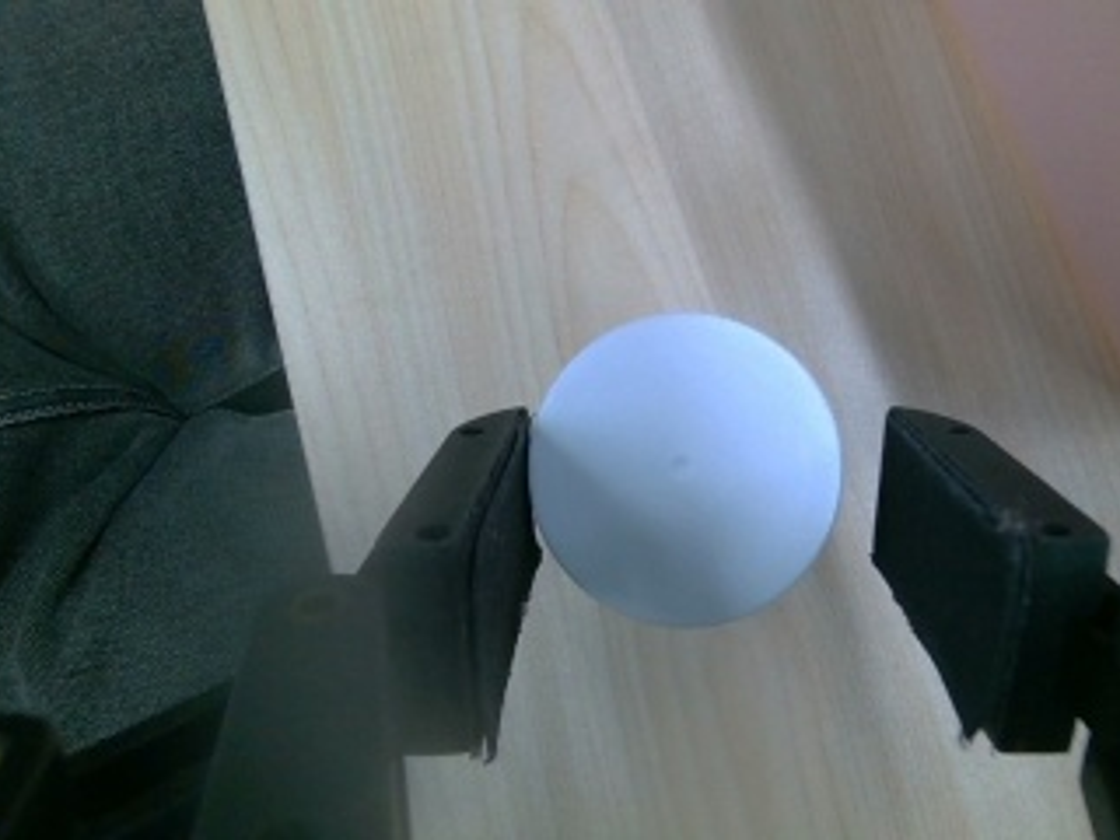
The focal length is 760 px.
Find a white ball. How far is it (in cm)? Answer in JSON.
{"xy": [684, 428], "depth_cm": 8.9}
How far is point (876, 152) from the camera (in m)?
0.153
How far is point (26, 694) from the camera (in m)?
0.227
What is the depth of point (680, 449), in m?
0.089
